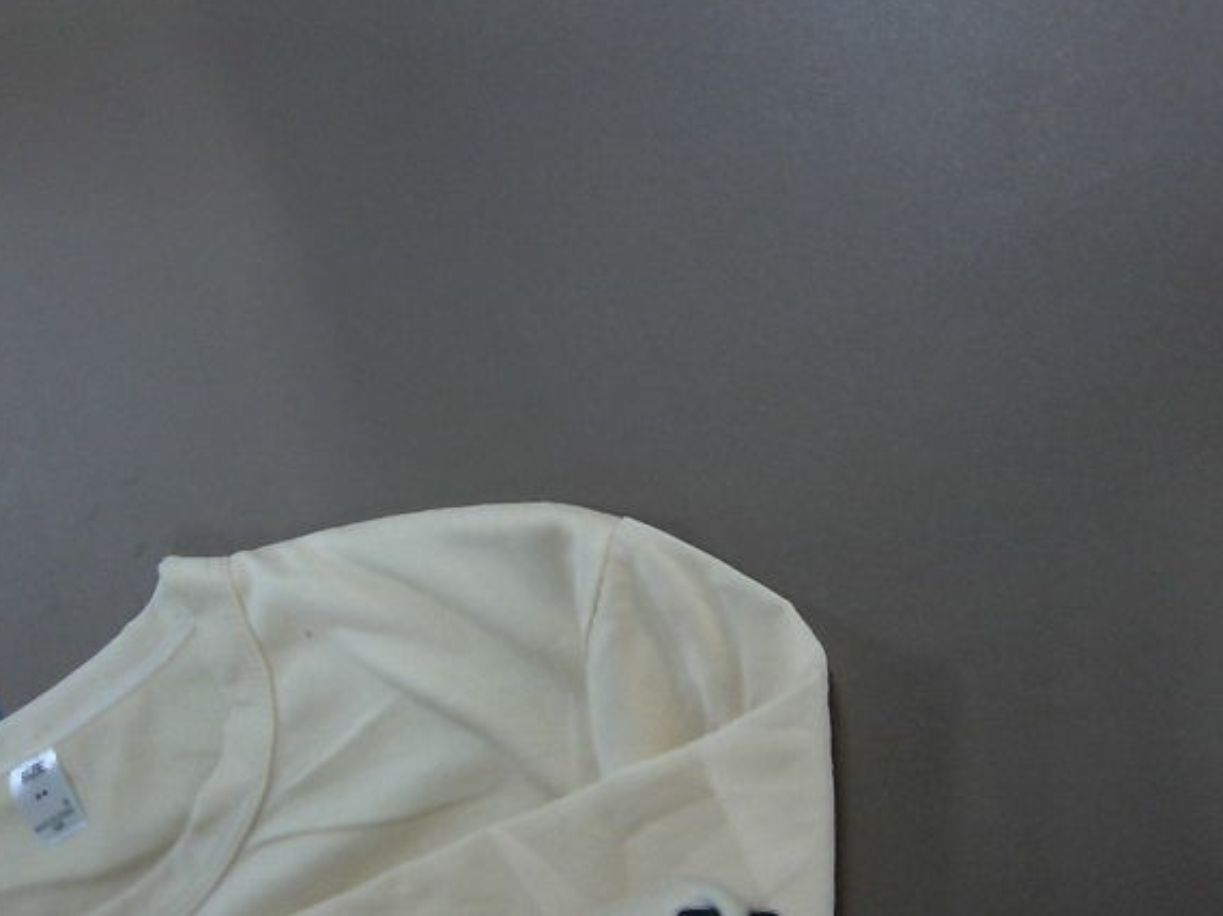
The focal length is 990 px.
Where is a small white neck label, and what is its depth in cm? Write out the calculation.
Position in the image: (41, 788)
Edge pixels: (27, 762), (65, 837)
Apparent size = √((65 - 27)² + (837 - 762)²) = 84 px
Physical size ≈ 2.5 cm
Distance from the camera = focal length · physical size / apparent size = 990 · 2.5 / 84 = 29.5 cm
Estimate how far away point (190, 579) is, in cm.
28.0
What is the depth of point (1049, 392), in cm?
21.9
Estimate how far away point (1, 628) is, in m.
0.309
